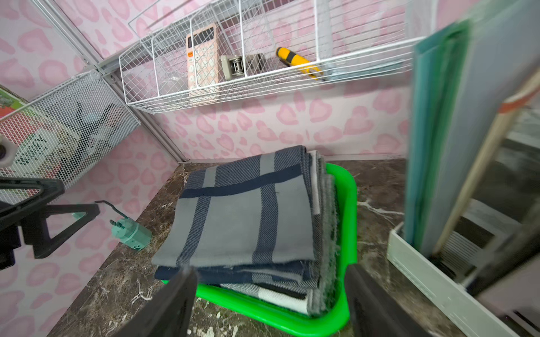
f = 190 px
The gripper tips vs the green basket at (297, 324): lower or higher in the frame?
higher
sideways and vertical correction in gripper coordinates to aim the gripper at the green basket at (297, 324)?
3.5 cm to the right; 17.8 cm down
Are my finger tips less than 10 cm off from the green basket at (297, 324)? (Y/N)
N
